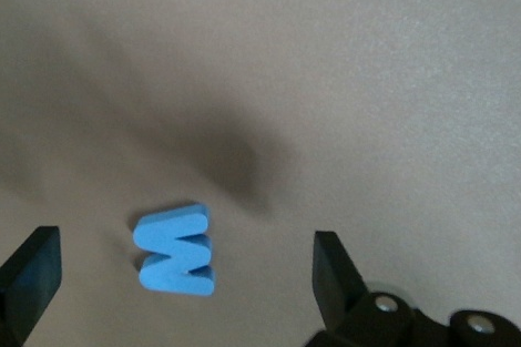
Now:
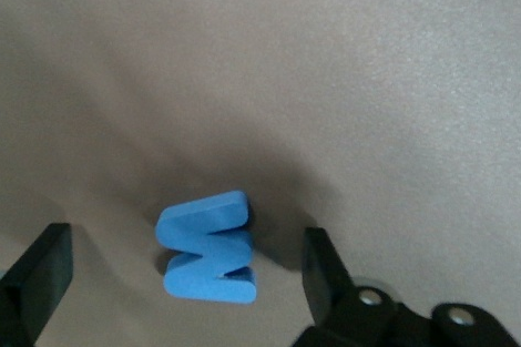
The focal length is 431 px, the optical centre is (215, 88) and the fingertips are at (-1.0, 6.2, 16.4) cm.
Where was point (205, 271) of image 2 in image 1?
[173, 269]
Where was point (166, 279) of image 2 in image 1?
[141, 275]
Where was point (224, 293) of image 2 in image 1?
[188, 287]
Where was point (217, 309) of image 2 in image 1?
[183, 299]
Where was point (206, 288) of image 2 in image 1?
[174, 283]
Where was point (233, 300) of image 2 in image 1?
[196, 293]
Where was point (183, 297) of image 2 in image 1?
[154, 290]
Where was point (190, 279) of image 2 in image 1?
[160, 276]
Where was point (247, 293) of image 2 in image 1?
[207, 287]
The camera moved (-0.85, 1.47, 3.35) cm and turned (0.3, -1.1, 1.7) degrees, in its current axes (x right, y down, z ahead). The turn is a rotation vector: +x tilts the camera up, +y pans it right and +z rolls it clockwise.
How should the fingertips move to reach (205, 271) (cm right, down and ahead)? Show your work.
Match in image 1: (173, 269)
Lens distortion: small
Corrected for the turn = (173, 269) rotated by (-0.3, 1.1, -1.7) degrees = (187, 272)
Parallax in x = 187 - 205 = -18 px
Pixels from centre = 187 - 215 = -28 px
Depth = (focal length × move right - pixels from centre × move ahead) / parallax = (431 × (-0.85) - (-28) × 3.35) / (-18) = (-366.35 - (-93.8)) / (-18) = -272.55 / (-18) = 15.1 cm
Right of the camera = (x - centre x) × depth / focal length = (205 - 215) × 15.1 / 431 = -0.4 cm
Down from the camera = (y - centre y) × depth / focal length = (271 - 88) × 15.1 / 431 = 6.4 cm
From the fingertips = (right, down, depth) - fingertips = (-0.4, 6.4, 15.1) - (-1.0, 6.2, 16.4) = (0.6, 0.2, -1.3) cm
Between the fingers? yes
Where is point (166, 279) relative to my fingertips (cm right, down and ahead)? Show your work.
Match in image 1: (141, 275)
Lens distortion: small
Corrected for the turn = (141, 275) rotated by (-0.3, 1.1, -1.7) degrees = (155, 279)
Parallax in x = 155 - 166 = -11 px
Pixels from centre = 155 - 215 = -60 px
Depth = (focal length × move right - pixels from centre × move ahead) / parallax = (431 × (-0.85) - (-60) × 3.35) / (-11) = (-366.35 - (-201)) / (-11) = -165.35 / (-11) = 15.0 cm
Right of the camera = (x - centre x) × depth / focal length = (166 - 215) × 15.0 / 431 = -1.7 cm
Down from the camera = (y - centre y) × depth / focal length = (279 - 88) × 15.0 / 431 = 6.6 cm
From the fingertips = (right, down, depth) - fingertips = (-1.7, 6.6, 15.0) - (-1.0, 6.2, 16.4) = (-0.7, 0.4, -1.4) cm
Between the fingers? yes
